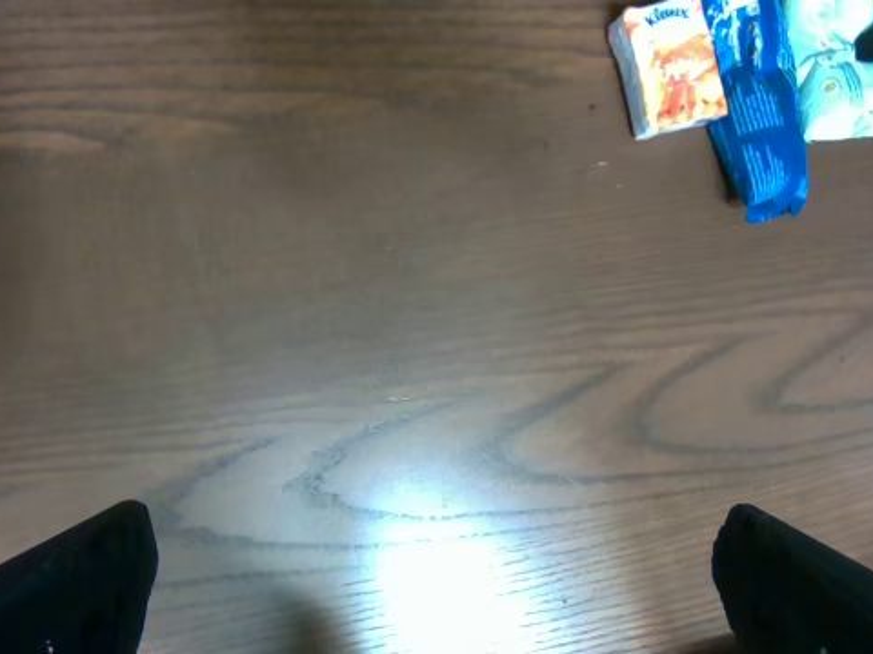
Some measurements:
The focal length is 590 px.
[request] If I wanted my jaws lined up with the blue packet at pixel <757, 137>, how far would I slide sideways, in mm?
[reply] Roughly 203 mm to the right for the blue packet at pixel <757, 137>.
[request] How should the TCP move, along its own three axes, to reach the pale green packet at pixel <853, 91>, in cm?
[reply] The TCP reaches the pale green packet at pixel <853, 91> after a tool-frame translation of 27.1 cm to the right, 4.4 cm up and 33.3 cm forward.
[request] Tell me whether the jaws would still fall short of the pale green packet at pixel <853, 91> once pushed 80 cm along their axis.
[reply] No.
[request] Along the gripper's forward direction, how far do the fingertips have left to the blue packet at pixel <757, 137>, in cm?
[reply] Still 31.0 cm.
